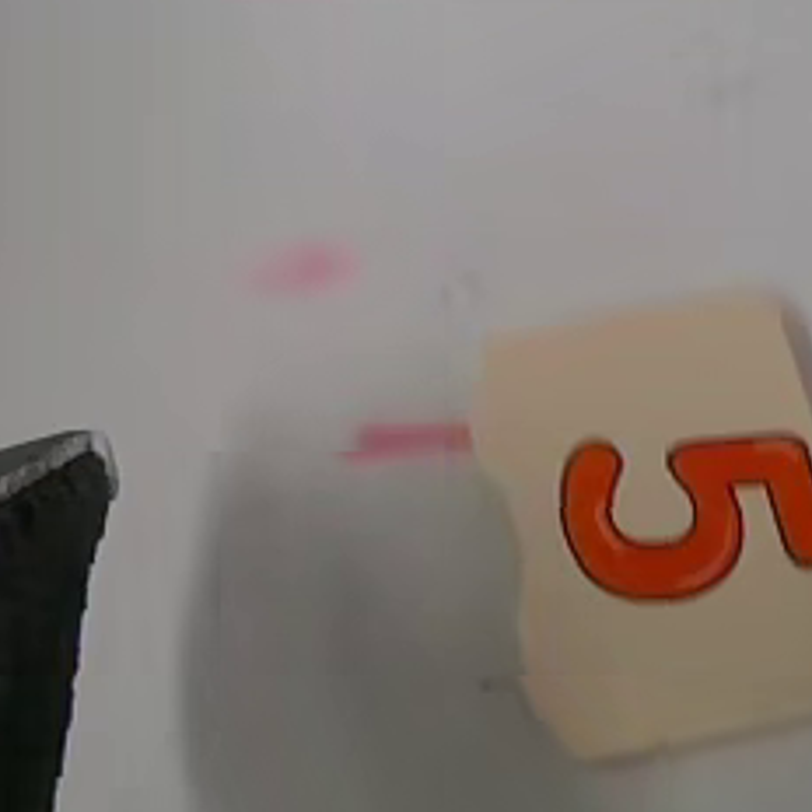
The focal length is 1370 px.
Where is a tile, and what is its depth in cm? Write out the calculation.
Location: (691, 568)
Edges: (634, 313), (724, 733)
Size in pixels = √((724 − 634)² + (733 − 313)²) = 430 px
Physical size ≈ 3.6 cm
Depth = focal length × physical size / size in pixels = 1370 × 3.6 / 430 = 11.5 cm
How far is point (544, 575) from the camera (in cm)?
11.2
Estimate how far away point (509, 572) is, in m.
0.11
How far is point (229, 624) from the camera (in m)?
0.11
